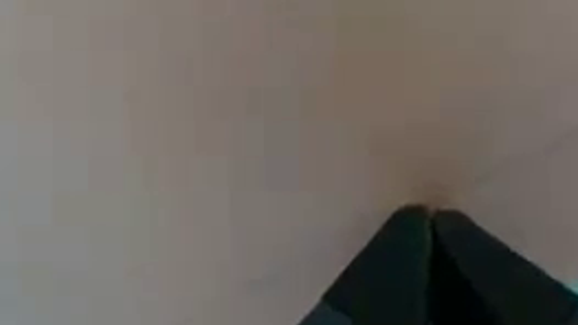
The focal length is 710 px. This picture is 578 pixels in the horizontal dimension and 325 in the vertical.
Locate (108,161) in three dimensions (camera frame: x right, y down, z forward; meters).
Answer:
(-0.026, 0.000, 0.107)

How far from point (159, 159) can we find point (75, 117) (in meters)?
0.013

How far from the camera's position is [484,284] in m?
0.078

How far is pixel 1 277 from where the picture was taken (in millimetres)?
112

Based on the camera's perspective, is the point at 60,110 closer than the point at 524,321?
No

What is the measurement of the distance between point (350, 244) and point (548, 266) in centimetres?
3.0

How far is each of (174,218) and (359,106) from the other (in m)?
0.032

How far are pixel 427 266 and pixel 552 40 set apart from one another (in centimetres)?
3.9

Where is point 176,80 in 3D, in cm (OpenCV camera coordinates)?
(-1.6, -1.2, 10.4)

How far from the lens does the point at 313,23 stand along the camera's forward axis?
0.100 m

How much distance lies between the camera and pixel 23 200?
109mm

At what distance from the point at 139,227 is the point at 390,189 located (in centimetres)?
3.7

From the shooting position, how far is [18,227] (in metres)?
0.110

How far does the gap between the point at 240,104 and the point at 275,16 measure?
0.53 inches

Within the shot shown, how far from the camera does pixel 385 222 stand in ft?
0.335

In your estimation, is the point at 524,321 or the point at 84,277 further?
the point at 84,277

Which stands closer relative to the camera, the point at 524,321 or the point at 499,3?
the point at 524,321

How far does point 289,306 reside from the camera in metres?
0.108

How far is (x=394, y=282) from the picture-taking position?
3.16 inches

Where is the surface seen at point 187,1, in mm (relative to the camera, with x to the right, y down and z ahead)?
(-14, -23, 102)

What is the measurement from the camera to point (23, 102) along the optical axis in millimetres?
107
